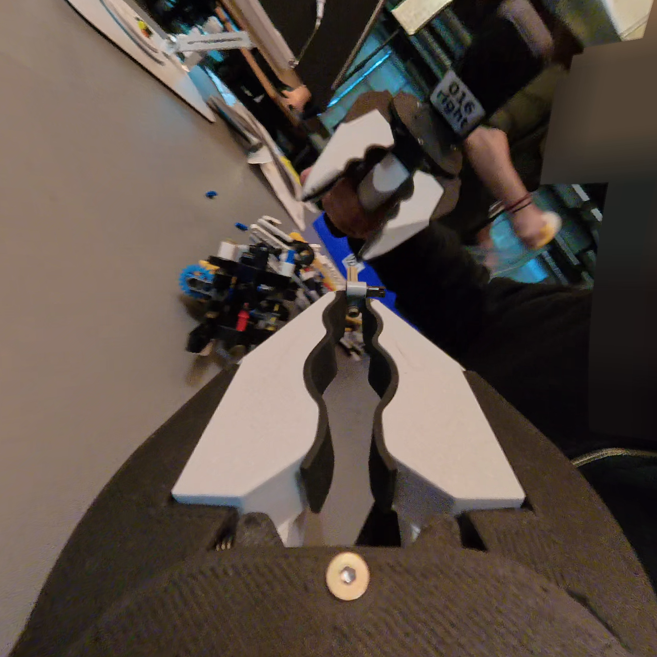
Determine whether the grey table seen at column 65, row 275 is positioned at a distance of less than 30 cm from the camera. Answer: yes
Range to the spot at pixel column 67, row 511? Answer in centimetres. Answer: About 11.9 cm from the camera.
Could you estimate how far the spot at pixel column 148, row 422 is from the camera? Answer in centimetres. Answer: Estimated at 16.1 cm.
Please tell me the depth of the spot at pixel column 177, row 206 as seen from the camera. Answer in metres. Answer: I'd estimate 0.301 m.
